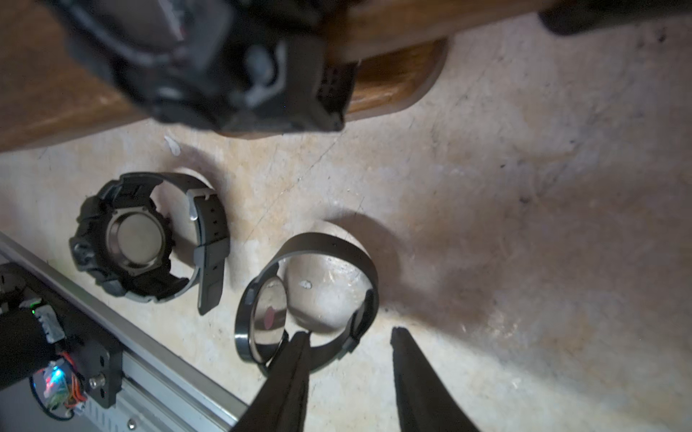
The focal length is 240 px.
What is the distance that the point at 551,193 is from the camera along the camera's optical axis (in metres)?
0.10

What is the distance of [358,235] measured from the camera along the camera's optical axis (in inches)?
5.04

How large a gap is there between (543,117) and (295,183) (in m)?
0.12

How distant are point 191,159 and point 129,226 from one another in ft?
0.17

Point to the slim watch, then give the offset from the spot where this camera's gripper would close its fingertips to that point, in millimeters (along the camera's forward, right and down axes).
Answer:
(326, 246), offset (16, -11, -36)

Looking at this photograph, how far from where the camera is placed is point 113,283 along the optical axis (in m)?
0.13

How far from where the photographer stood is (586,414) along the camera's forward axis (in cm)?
10.4

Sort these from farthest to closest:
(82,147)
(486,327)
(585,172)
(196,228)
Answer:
(82,147) → (196,228) → (486,327) → (585,172)

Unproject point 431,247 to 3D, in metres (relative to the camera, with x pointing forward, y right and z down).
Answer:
(0.116, 0.040, 0.016)

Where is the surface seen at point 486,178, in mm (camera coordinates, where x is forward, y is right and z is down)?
(104, 59, -14)

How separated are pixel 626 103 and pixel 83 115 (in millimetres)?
177

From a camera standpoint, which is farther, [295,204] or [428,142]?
[295,204]

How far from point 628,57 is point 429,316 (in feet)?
0.40

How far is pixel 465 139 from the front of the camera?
105 mm

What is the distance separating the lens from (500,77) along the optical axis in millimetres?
97

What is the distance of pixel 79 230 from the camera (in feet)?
0.42

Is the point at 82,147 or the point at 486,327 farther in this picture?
the point at 82,147

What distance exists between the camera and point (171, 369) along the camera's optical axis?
20.2 centimetres

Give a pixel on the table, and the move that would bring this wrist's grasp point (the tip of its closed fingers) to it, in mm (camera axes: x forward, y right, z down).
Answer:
(487, 187), offset (9, 59, -61)
